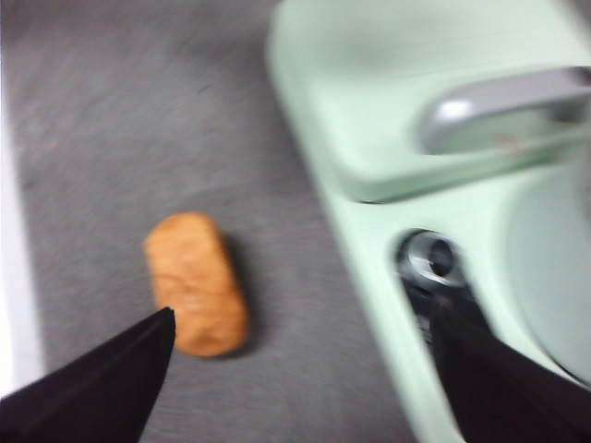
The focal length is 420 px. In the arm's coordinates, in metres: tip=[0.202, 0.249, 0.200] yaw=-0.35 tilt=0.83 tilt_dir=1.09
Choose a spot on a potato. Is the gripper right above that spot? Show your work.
Potato: pixel (195, 281)
Spot straight below the gripper: (262, 376)
Error right in the image ≈ -0.049 m
Error up in the image ≈ 0.051 m
Image right, in the arm's axes = (cos(yaw), sin(yaw)) = (cos(-0.35), sin(-0.35)) = (0.939, -0.343)
Image up, in the arm's axes = (-sin(yaw), cos(yaw)) = (0.343, 0.939)
Move = error right * image right + error up * image up = -0.049 * (0.939, -0.343) + 0.051 * (0.343, 0.939) = (-0.029, 0.065) m
New position = tip + move = (0.202, 0.249) + (-0.029, 0.065) = (0.173, 0.314) m
Distance to move = sqrt((-0.029)^2 + 0.065^2) = 0.071 m
Lined up (within 0.02 m)? 0.071 >= 0.02, so no
